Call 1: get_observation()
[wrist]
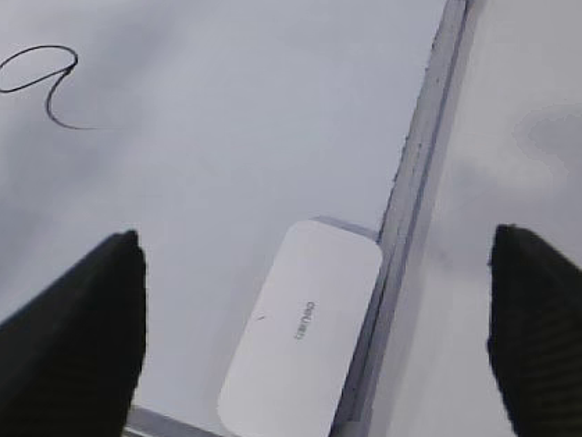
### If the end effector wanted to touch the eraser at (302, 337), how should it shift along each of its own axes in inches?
Left by 0.2 inches, down by 7.5 inches, forward by 7.9 inches.

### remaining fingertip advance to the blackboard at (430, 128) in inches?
14.2 inches.

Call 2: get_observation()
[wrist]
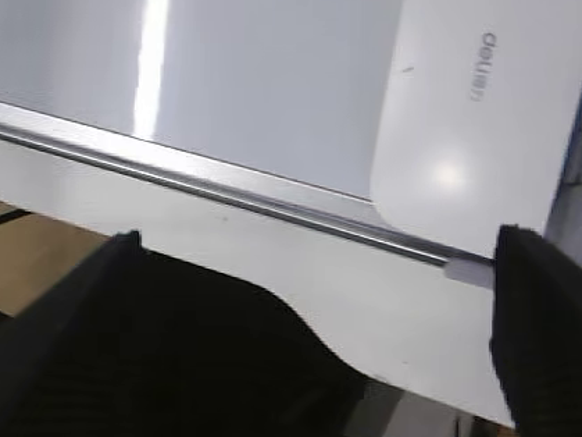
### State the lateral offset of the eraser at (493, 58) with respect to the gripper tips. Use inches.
Right by 2.4 inches.

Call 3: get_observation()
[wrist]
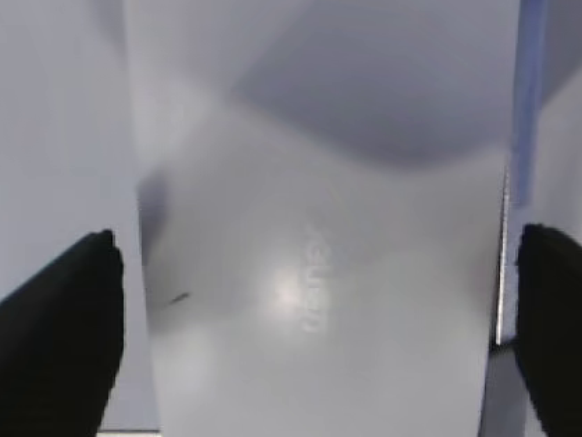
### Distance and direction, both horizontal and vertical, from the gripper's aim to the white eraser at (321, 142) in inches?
Right by 0.0 inches, up by 1.0 inches.

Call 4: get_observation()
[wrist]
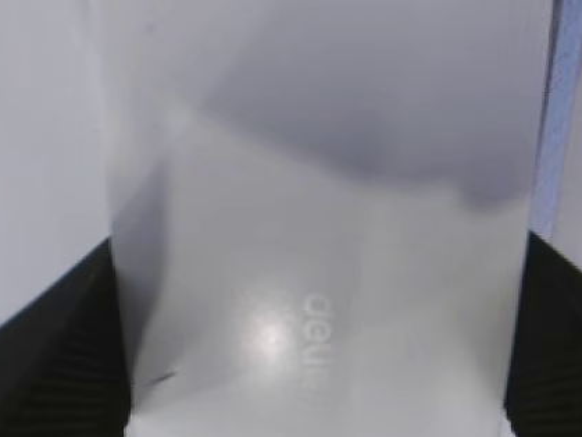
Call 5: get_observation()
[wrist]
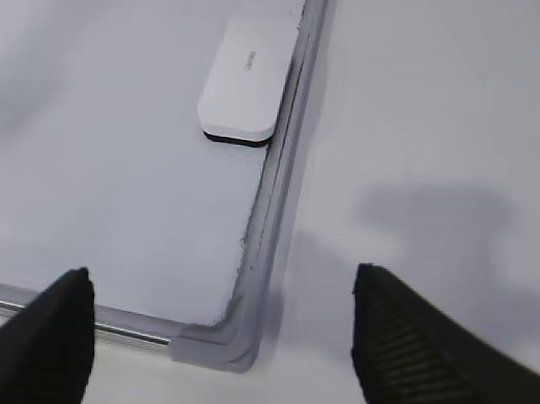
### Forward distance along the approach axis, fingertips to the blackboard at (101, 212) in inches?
9.1 inches.

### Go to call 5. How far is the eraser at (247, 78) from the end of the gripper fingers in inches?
11.9 inches.

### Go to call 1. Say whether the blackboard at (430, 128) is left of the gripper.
No.

